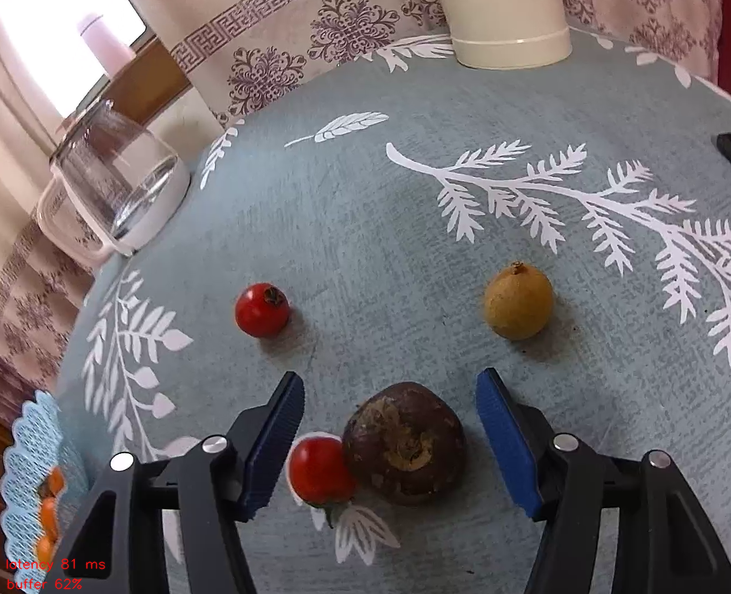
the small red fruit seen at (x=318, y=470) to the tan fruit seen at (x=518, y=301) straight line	9 cm.
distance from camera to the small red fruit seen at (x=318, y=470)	11 cm.
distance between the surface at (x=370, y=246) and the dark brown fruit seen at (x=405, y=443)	11 cm.
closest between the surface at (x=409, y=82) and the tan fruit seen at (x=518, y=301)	The tan fruit seen at (x=518, y=301).
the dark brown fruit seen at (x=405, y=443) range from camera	10 cm.
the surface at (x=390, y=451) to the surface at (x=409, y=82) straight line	32 cm.
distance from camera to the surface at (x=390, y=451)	10 cm.
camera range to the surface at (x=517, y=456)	7 cm.
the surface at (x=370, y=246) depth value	18 cm.
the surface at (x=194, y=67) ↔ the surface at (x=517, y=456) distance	56 cm.
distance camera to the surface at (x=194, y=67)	37 cm.
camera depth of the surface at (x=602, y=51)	20 cm.
